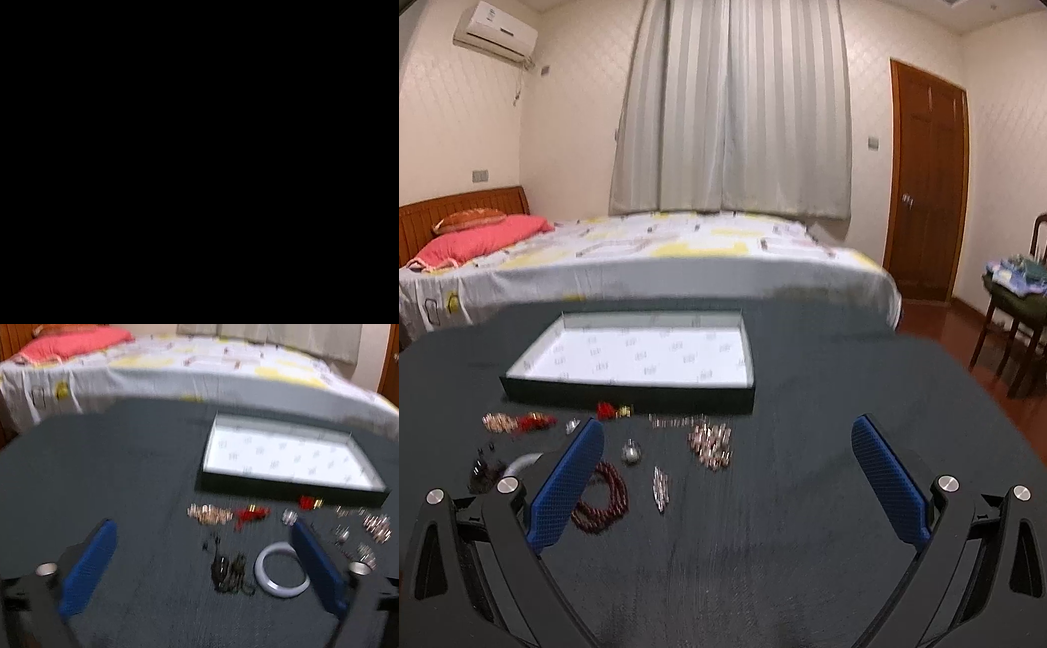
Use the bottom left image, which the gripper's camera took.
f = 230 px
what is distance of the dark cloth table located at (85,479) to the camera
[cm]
around 33.9 cm
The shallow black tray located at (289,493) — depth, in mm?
around 320 mm
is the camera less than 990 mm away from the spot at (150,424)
yep
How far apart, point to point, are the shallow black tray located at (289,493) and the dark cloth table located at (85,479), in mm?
around 317 mm
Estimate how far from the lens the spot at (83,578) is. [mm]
around 78 mm
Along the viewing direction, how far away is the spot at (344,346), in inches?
around 57.3 in
